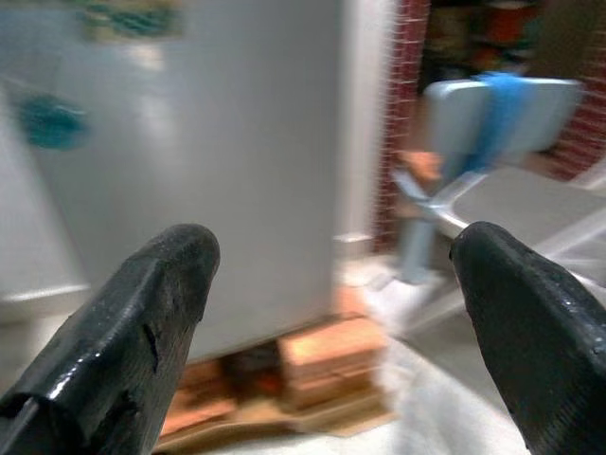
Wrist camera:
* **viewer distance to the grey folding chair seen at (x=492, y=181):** 0.93m
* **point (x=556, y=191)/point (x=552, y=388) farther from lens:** point (x=556, y=191)
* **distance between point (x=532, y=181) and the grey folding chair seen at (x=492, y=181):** 0.10m
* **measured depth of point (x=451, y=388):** 0.90m
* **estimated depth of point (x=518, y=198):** 0.87m
